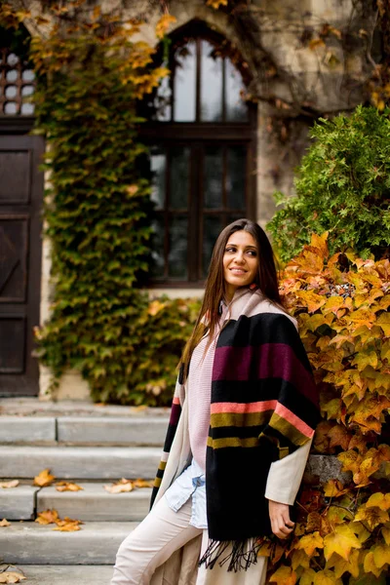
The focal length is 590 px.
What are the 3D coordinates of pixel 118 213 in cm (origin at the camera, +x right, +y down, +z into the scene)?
(-72, -75, 557)

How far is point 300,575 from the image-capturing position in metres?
2.29

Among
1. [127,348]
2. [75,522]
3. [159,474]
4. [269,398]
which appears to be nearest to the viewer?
[269,398]

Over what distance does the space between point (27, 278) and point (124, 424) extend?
210cm

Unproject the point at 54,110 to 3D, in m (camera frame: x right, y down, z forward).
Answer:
(-1.36, -1.76, 5.70)

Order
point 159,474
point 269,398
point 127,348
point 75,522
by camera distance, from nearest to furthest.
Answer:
point 269,398, point 159,474, point 75,522, point 127,348

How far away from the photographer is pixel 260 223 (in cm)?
588

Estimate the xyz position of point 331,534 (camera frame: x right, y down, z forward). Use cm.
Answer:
(51, 91, 221)

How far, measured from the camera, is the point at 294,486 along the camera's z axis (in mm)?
2104

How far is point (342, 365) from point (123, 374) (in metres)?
3.45

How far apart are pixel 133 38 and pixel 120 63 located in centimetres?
37

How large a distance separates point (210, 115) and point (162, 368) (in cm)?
268

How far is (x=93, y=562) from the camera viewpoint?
347 centimetres

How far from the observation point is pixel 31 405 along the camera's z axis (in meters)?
5.44

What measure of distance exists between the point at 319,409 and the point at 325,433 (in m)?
0.27

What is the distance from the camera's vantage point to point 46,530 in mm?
3598

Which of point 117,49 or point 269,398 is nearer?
point 269,398

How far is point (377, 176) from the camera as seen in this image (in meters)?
2.79

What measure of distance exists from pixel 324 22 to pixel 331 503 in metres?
5.08

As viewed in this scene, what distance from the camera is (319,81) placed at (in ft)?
19.5

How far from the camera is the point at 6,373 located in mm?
5898

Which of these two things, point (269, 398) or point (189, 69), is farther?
point (189, 69)
